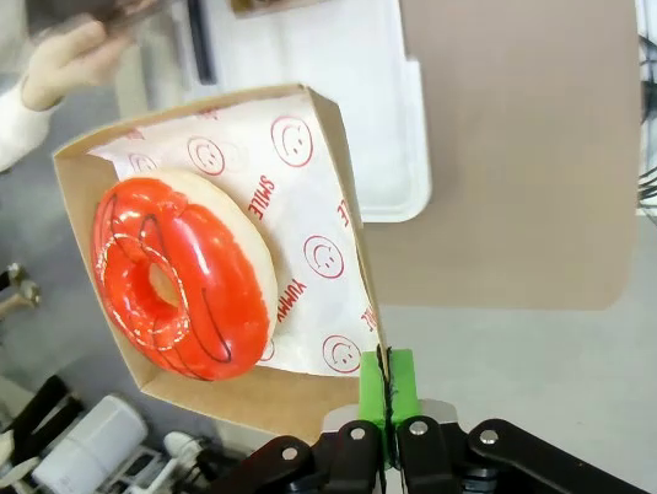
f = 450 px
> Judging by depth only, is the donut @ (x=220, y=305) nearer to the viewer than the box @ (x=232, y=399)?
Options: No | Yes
Yes
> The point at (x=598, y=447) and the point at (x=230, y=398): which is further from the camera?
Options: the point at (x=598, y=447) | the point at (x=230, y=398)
the point at (x=598, y=447)
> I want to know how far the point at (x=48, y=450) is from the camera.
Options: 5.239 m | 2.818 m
2.818 m
